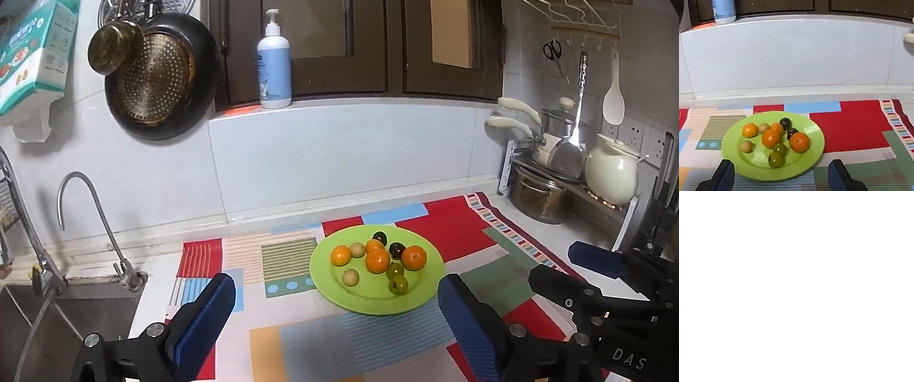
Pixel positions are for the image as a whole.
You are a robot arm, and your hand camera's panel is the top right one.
The distance of pixel (878, 108) from the largest at pixel (799, 142) is about 280 mm.
From the camera's viewpoint, the farther of the largest at pixel (799, 142) and pixel (896, 45) is pixel (896, 45).
Checking pixel (908, 160) against pixel (694, 15), the one with less depth is pixel (908, 160).
Checking pixel (738, 187) against pixel (772, 116), the one with less depth is pixel (738, 187).
From the viewpoint of this photo, pixel (878, 108) is 517 mm away.
Measured from the camera, pixel (868, 119) is 486 mm away.
